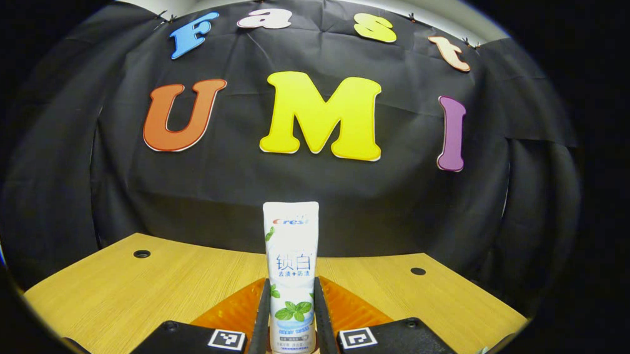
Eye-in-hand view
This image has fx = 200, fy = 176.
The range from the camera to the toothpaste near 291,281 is 111 millimetres.
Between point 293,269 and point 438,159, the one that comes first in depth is point 293,269.
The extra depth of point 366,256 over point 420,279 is 147 millimetres.
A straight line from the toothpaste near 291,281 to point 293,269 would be 10 millimetres long.
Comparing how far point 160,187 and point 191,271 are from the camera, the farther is point 160,187.
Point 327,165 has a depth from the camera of 531 millimetres.
